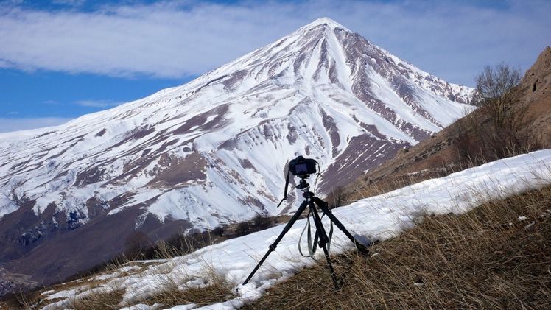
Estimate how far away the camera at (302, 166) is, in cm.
372.3
